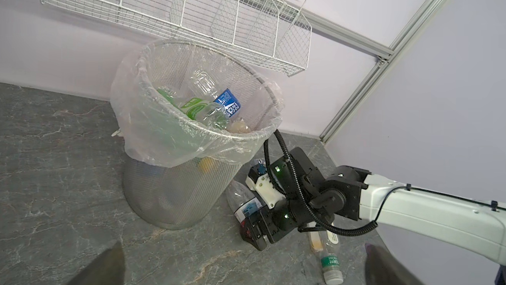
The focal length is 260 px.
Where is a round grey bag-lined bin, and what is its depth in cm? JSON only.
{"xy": [165, 144], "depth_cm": 36.6}
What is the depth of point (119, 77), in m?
0.40
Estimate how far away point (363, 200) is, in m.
0.39
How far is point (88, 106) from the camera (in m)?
0.67
